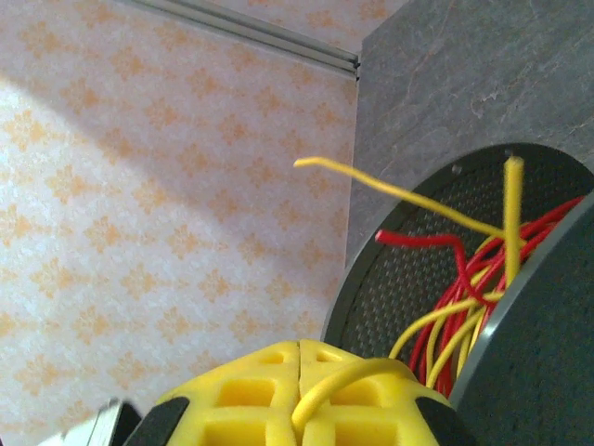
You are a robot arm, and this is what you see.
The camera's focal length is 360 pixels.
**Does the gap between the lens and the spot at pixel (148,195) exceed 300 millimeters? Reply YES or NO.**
YES

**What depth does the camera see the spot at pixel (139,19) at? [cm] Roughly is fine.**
Looks like 61 centimeters.

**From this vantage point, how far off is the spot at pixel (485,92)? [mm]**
I'd estimate 422 millimeters.

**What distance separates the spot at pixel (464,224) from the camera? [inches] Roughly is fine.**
Depth: 6 inches.

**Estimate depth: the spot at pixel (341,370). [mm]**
It's about 72 millimeters away.

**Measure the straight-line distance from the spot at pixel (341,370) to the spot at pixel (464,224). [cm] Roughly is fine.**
Somewhere around 11 centimeters.

